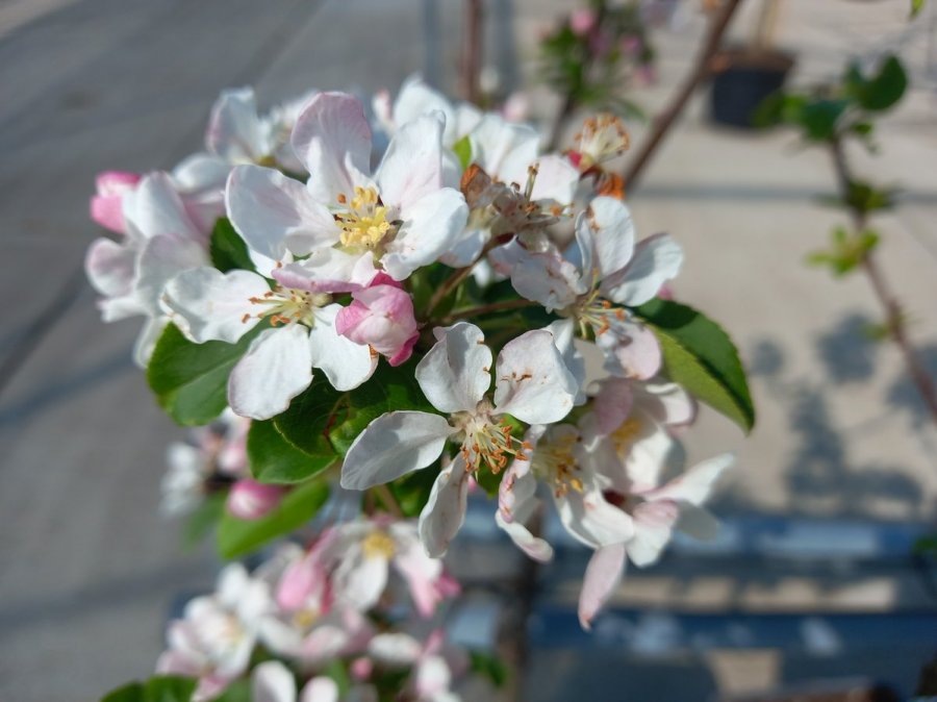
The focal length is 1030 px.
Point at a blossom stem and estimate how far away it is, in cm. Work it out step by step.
Location: (487, 309)
Opposite edges: (440, 320), (535, 302)
Apparent span = sqrt((535 - 440)^2 + (320 - 302)^2) = 97 px
Real span: about 1.8 cm
Distance = focal length * real span / apparent span = 1030 * 1.8 / 97 = 19.1 cm
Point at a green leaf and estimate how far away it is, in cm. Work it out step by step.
Location: (348, 408)
Opposite edges: (281, 433), (419, 385)
Apparent span = sqrt((419 - 281)^2 + (433 - 385)^2) = 146 px
Real span: about 2.4 cm
Distance = focal length * real span / apparent span = 1030 * 2.4 / 146 = 16.9 cm
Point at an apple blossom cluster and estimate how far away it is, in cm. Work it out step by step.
Location: (404, 358)
Opposite edges: (102, 306), (753, 416)
Apparent span = sqrt((753 - 102)^2 + (416 - 306)^2) = 660 px
Real span: about 11.6 cm
Distance = focal length * real span / apparent span = 1030 * 11.6 / 660 = 18.1 cm
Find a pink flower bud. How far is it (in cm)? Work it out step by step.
Location: (381, 320)
Opposite edges: (356, 291), (409, 356)
Apparent span = sqrt((409 - 356)^2 + (356 - 291)^2) = 84 px
Real span: about 1.3 cm
Distance = focal length * real span / apparent span = 1030 * 1.3 / 84 = 15.9 cm
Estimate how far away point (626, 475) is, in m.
0.20
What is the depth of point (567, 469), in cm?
18.7
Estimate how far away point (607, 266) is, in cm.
18.3
